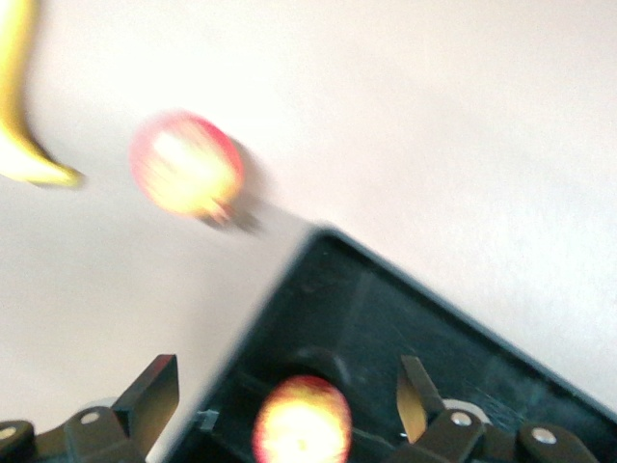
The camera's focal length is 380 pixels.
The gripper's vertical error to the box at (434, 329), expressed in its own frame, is 1.2 inches down.
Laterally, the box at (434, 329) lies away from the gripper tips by 4.5 inches to the right.
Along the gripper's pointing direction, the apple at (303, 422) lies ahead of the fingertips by 3.7 inches.
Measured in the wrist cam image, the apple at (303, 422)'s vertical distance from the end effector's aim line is 3.1 inches down.
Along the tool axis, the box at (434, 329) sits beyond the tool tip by 5.8 inches.
